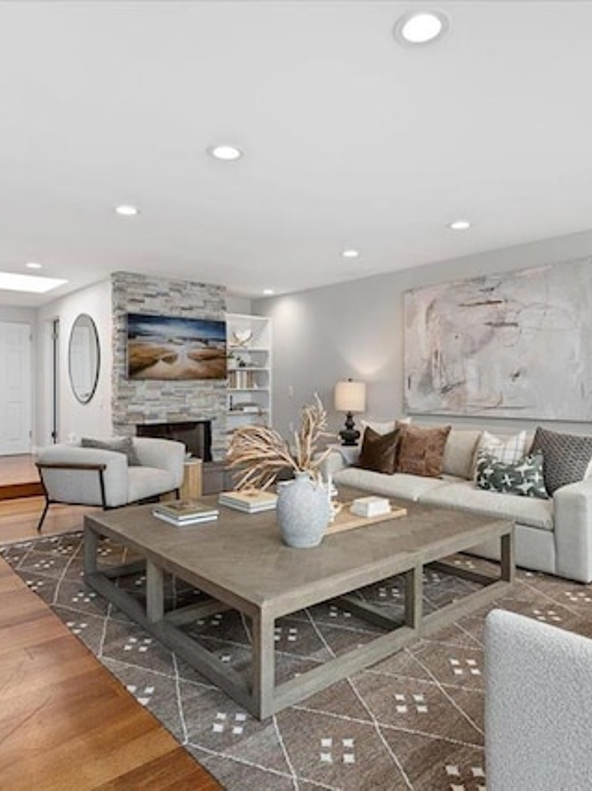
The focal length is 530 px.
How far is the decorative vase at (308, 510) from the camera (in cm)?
243.0
